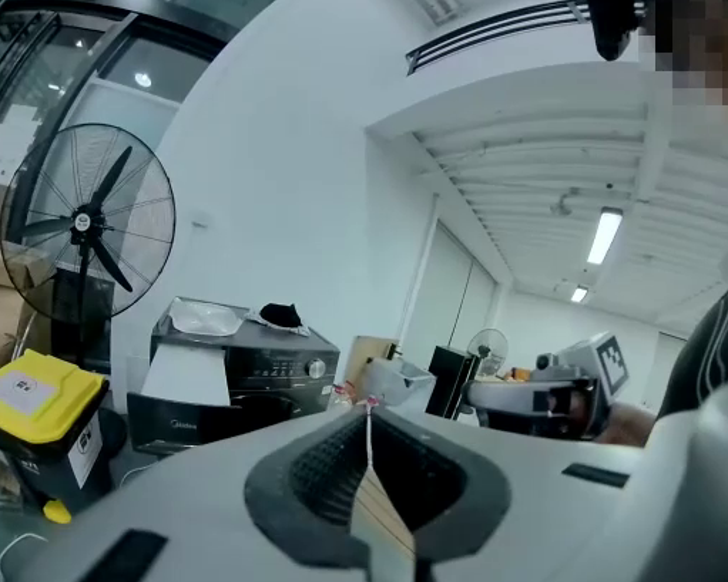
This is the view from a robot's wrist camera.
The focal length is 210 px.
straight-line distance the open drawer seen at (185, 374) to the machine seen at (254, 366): 0.2 metres
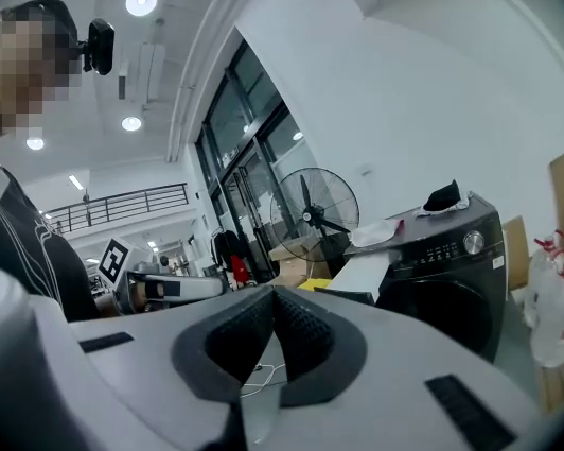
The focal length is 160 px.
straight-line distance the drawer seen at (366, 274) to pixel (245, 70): 4.0 metres
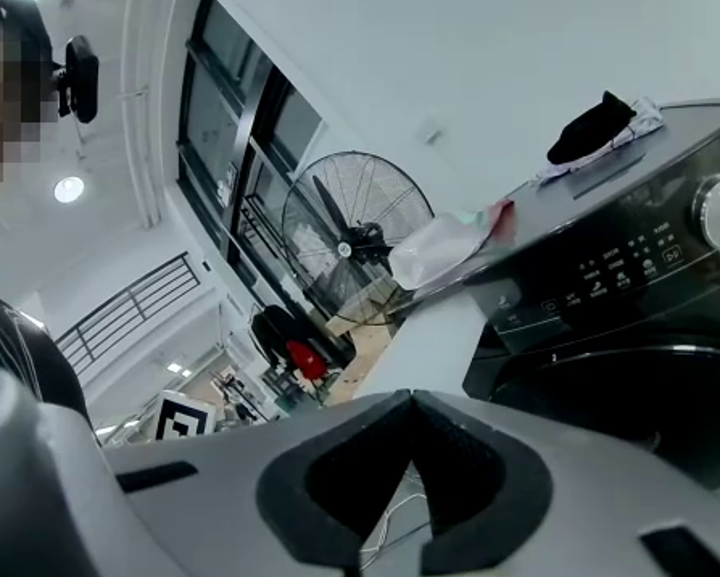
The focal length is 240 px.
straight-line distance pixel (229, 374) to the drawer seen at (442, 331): 5.9 metres
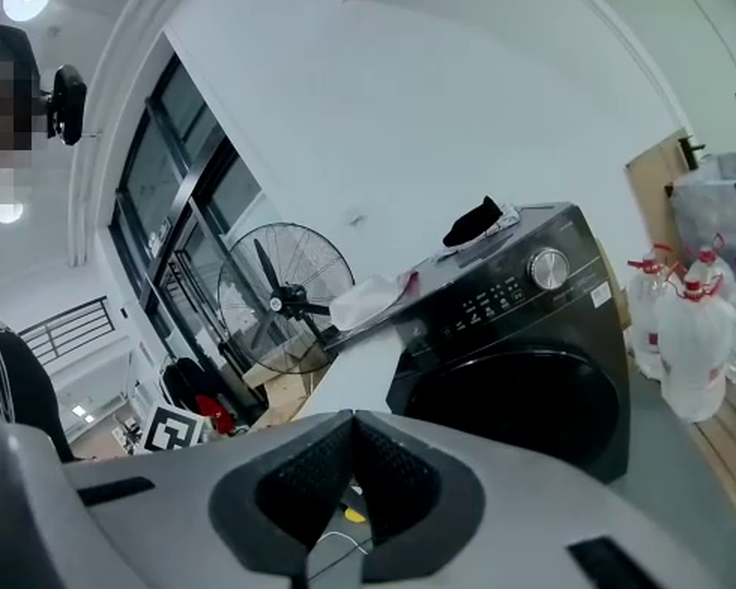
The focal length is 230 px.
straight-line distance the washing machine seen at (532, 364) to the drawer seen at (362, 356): 0.3 metres
